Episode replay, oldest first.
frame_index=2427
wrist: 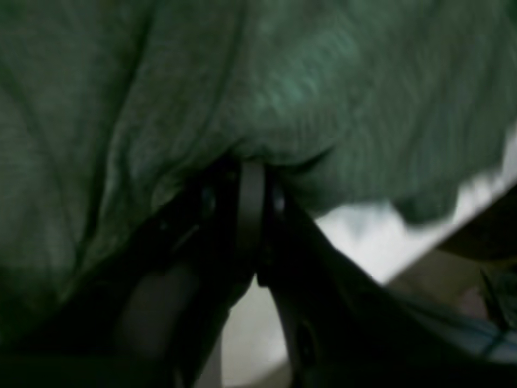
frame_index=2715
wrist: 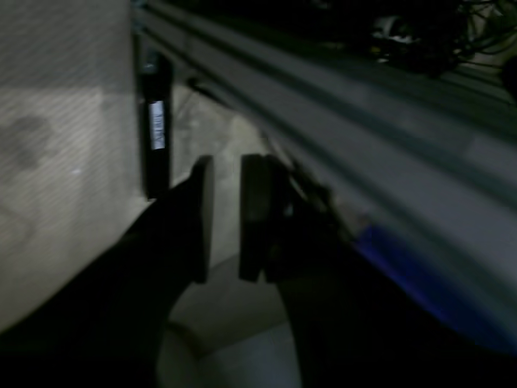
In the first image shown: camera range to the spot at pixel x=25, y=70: 3.1 inches
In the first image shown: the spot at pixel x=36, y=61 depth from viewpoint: 3.2 inches
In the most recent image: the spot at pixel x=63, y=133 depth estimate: 20.5 inches
